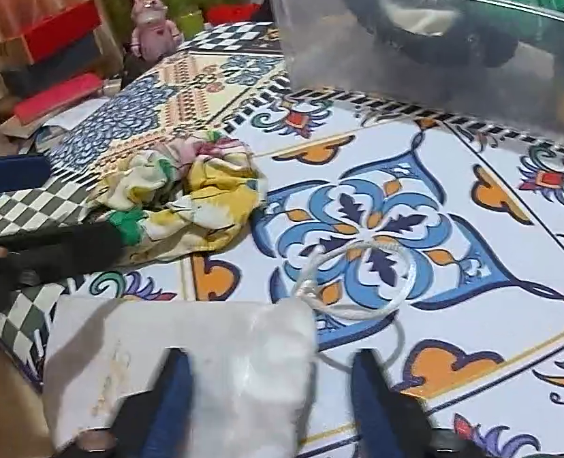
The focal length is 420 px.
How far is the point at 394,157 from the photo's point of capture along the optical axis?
178mm

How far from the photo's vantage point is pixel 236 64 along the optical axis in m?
0.288

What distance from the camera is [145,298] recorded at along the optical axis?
139mm

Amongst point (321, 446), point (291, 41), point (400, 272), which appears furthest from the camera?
point (291, 41)

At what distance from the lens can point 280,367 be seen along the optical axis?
0.316 ft

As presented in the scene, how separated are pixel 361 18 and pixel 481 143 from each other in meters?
0.085

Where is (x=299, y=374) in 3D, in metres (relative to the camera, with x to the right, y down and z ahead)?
(0.004, 0.035, 0.096)

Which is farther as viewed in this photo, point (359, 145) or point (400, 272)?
point (359, 145)

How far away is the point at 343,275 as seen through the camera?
136 millimetres

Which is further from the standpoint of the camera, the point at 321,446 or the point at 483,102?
the point at 483,102

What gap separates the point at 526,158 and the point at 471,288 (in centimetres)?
8.3

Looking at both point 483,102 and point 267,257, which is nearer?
point 267,257

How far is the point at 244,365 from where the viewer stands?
0.097 m

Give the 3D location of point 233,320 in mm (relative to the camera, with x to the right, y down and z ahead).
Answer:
(-12, 23, 105)

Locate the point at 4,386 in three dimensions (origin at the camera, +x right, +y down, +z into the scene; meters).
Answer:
(-0.099, 0.055, 0.119)

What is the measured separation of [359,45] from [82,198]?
0.164m

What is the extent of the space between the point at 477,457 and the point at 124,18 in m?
1.882

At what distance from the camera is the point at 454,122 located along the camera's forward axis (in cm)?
19.4

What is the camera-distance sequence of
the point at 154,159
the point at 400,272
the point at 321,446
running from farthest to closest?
the point at 154,159 > the point at 400,272 > the point at 321,446

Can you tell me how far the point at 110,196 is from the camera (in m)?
0.166

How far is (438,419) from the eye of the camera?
0.096 metres

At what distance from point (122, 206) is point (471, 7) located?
0.174 m

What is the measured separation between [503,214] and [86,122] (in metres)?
0.266
